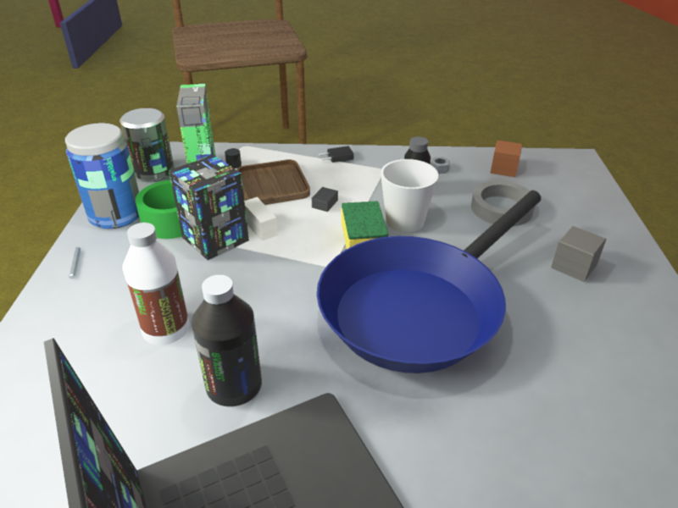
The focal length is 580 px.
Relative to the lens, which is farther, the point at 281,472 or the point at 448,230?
the point at 448,230

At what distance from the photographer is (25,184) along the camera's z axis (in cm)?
216.9

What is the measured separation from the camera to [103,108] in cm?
269.0

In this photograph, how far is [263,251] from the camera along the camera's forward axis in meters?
0.879

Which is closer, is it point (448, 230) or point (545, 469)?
point (545, 469)

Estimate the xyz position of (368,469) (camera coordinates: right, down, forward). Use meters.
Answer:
(0.029, 0.217, 0.583)

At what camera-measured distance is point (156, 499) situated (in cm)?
55.7

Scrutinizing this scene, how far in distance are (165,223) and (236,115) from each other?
1.862 metres

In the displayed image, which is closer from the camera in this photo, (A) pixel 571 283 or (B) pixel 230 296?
(B) pixel 230 296

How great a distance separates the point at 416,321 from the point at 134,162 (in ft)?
1.908

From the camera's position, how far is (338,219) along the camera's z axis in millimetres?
944

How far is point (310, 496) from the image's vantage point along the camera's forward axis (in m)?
0.560

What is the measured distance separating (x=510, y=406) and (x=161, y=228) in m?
0.562

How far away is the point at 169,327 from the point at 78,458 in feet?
1.128

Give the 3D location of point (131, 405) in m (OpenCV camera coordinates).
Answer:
(-0.235, 0.171, 0.658)

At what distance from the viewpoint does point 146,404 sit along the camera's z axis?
659 millimetres

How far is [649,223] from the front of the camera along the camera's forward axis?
78.27 inches

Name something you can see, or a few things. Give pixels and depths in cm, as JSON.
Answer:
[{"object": "sponge", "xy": [362, 222], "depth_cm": 87.2}, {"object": "block", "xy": [325, 199], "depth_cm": 95.6}, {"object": "plug", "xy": [338, 154], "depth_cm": 108.3}, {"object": "box", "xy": [195, 122], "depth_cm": 89.7}]
